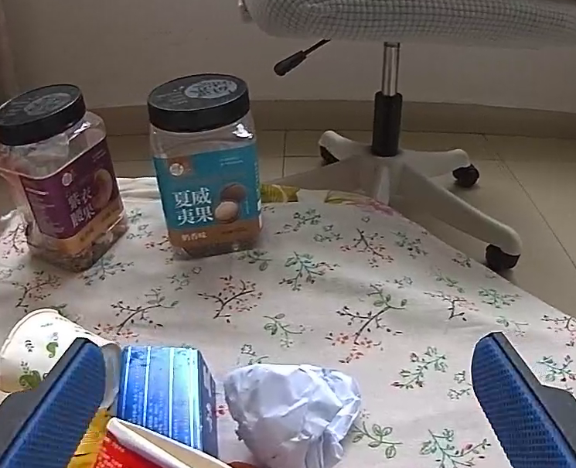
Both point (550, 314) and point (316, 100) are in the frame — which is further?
point (316, 100)

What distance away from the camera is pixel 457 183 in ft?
3.60

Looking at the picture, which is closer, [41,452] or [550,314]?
[41,452]

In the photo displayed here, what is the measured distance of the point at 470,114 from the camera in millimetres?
1319

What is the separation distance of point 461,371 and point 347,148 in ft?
2.41

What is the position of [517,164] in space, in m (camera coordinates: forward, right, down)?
(1.196, 0.632, -0.186)

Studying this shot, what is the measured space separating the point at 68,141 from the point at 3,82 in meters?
1.03

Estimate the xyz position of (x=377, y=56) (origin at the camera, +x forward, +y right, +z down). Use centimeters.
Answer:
(124.8, 25.0, -49.1)

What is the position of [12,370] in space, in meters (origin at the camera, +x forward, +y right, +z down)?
(0.300, -0.203, 0.103)

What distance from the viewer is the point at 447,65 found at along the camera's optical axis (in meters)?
1.25

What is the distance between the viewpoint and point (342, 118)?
1.34 meters

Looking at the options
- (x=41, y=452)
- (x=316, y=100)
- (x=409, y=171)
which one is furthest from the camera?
(x=316, y=100)

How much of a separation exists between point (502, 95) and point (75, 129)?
1.26 meters

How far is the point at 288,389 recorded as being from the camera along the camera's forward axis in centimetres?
27.2

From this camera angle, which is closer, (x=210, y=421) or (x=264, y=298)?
(x=210, y=421)

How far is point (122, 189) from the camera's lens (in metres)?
0.56

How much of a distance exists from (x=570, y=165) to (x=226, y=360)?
1.22 metres

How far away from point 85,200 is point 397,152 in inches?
23.60

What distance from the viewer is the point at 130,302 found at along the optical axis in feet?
1.38

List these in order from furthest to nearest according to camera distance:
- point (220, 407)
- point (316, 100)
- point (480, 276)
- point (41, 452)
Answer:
point (316, 100) > point (480, 276) > point (220, 407) > point (41, 452)

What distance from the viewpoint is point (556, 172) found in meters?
1.16

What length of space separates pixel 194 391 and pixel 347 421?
106 mm

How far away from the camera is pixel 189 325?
39.8 centimetres
